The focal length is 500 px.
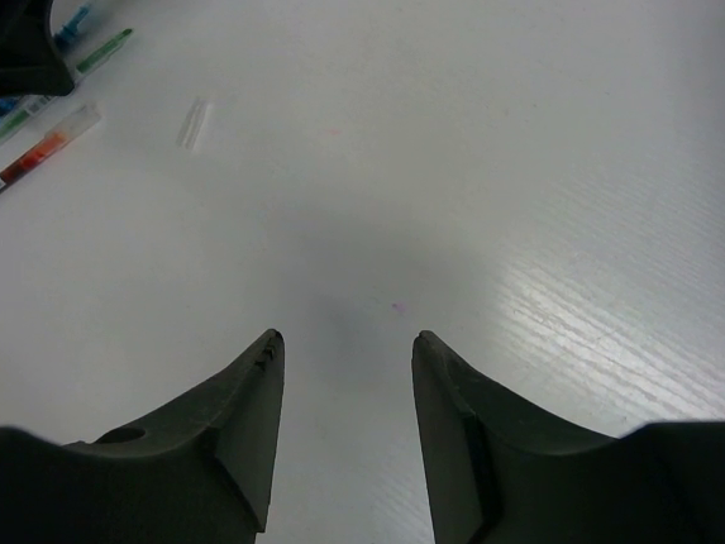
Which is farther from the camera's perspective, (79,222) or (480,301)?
(79,222)

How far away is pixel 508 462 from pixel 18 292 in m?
0.376

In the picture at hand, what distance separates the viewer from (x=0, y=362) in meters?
0.337

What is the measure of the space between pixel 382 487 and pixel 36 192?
0.300 m

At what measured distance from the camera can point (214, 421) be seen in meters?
0.080

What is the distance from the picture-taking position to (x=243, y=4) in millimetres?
309

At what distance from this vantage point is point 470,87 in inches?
10.94

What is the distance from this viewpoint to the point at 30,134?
1.113ft

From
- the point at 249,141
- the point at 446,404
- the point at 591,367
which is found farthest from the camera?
the point at 249,141

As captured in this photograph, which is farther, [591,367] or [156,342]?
[156,342]

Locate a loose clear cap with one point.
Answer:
(196, 120)

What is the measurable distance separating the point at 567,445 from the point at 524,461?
15 millimetres

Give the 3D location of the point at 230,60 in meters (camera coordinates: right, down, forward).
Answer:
(-0.083, -0.134, 0.310)

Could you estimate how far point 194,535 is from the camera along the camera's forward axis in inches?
2.56

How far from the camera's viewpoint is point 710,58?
25.3 cm

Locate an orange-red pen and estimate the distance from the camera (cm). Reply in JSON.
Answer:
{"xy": [20, 166], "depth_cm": 33.3}

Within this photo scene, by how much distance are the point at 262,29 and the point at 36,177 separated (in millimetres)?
188

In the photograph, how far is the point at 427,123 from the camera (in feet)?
0.926

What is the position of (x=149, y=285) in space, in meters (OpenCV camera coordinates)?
(-0.136, 0.008, 0.315)
